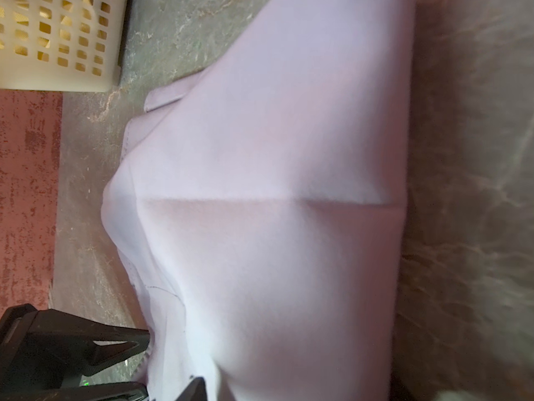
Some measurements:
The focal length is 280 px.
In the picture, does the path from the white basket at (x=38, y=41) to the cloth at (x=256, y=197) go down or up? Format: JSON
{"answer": "down"}

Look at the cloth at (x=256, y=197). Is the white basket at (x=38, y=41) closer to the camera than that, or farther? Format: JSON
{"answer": "farther"}

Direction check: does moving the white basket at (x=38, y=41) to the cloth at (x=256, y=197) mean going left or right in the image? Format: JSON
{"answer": "right"}

